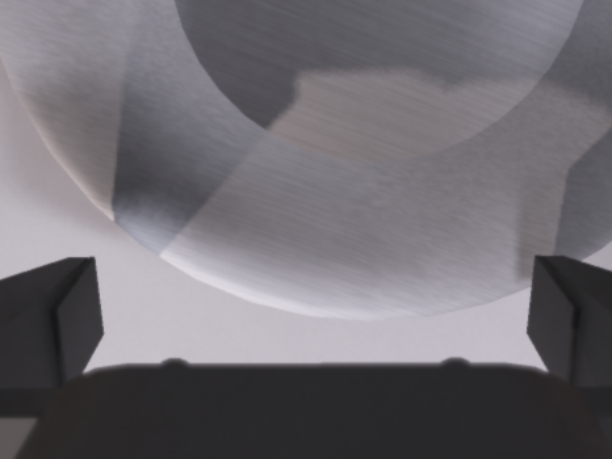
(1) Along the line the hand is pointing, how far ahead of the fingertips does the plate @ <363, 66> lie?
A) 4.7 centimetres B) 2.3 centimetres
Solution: B
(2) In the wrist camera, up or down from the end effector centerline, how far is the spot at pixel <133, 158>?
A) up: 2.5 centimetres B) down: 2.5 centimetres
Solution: A
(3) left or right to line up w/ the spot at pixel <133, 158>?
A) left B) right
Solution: A
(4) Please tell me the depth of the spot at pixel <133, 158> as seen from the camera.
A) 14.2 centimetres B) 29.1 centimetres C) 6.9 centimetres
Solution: A
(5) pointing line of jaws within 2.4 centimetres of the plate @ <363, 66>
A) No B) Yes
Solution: A
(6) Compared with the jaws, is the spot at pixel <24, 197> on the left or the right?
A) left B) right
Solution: A
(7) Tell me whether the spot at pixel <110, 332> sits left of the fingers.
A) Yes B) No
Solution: A
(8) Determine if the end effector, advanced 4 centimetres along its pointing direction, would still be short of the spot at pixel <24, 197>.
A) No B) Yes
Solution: A
